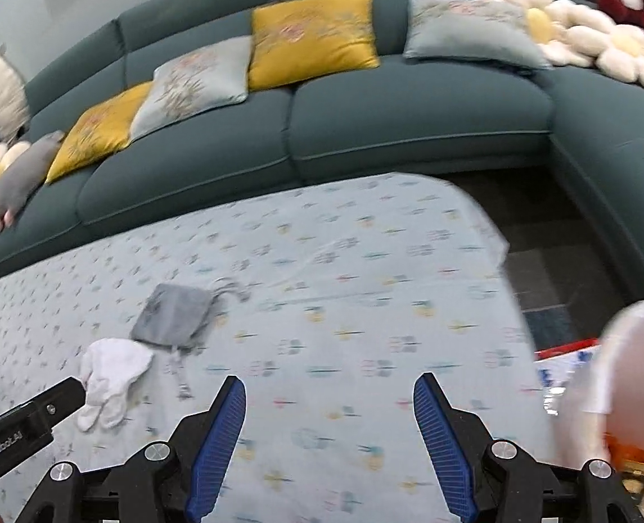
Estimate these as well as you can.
The distance between the lens and the spot at pixel (x=358, y=126) is 775 mm.
The distance between the lens and the spot at pixel (x=115, y=176) is 878 mm.
The distance between the lens and the spot at pixel (x=419, y=55) is 854 mm.
